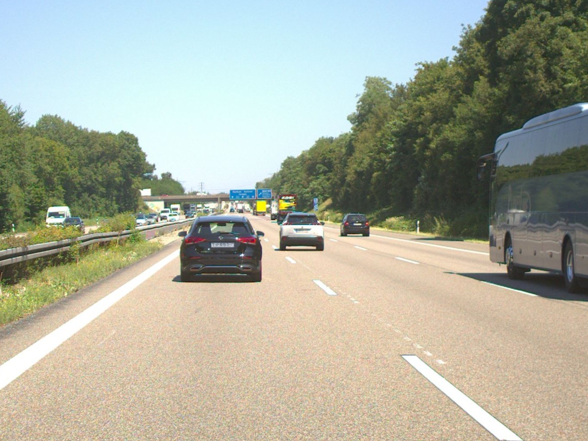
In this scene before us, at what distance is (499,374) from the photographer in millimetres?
14350

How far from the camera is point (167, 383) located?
13.4 meters

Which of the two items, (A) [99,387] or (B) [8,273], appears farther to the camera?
(B) [8,273]

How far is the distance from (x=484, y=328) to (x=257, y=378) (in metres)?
6.65

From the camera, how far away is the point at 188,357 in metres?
15.7

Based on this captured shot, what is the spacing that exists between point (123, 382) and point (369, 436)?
3.78 m

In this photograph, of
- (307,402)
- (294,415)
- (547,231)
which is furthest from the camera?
(547,231)

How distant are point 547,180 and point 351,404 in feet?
68.7

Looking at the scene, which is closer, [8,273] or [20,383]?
[20,383]

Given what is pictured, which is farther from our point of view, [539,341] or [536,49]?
[536,49]

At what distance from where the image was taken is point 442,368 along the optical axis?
14.7 meters

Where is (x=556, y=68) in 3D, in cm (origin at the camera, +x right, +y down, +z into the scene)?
(1355, -778, 7853)

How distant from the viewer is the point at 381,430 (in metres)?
10.6

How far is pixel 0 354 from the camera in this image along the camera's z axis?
52.2 feet

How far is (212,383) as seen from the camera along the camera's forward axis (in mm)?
13476

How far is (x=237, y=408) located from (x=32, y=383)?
243cm

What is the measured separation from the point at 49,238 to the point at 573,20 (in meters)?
49.3

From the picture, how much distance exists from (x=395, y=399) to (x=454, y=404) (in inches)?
23.0

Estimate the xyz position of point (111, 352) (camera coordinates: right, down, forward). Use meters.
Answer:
(-1.96, 1.41, 16.19)

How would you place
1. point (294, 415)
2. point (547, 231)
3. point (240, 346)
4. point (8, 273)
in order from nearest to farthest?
point (294, 415) < point (240, 346) < point (8, 273) < point (547, 231)

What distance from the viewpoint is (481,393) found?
42.2 feet

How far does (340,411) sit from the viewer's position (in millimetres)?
11698

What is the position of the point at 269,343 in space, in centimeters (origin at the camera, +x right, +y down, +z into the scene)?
(-29, 141, 1749)
